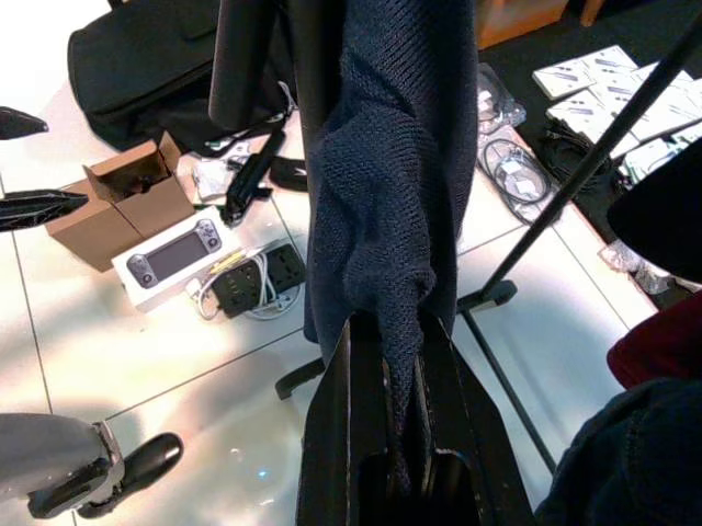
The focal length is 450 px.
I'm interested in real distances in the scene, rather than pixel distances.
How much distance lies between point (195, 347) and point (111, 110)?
539 millimetres

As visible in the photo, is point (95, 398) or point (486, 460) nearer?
point (486, 460)

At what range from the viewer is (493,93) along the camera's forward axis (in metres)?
1.15

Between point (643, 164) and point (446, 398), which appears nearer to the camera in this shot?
point (446, 398)

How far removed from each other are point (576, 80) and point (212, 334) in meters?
1.08

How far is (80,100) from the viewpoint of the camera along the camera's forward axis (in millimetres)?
962

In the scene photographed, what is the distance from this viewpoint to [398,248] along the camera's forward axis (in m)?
0.08

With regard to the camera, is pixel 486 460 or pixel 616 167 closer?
pixel 486 460

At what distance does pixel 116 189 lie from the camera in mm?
857

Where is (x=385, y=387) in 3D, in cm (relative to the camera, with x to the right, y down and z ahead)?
(0.6, 2.1, 7.3)

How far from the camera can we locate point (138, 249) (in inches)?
37.03

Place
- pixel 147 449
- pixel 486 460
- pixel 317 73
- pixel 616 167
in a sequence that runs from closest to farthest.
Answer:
pixel 486 460
pixel 317 73
pixel 147 449
pixel 616 167

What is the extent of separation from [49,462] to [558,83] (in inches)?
50.07

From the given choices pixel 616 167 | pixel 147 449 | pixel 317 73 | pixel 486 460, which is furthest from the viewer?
pixel 616 167

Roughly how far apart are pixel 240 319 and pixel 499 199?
2.138ft

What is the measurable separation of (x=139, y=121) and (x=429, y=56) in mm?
1045

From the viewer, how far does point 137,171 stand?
84.8 cm

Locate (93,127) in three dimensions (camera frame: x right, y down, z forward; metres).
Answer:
(-0.586, -0.297, 1.009)

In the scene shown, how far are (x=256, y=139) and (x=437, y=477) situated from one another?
1090mm

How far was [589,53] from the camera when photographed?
3.961 ft

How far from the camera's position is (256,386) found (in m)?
0.89

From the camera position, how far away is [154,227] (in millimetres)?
940

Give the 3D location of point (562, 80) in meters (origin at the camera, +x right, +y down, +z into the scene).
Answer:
(0.540, -0.455, 1.136)
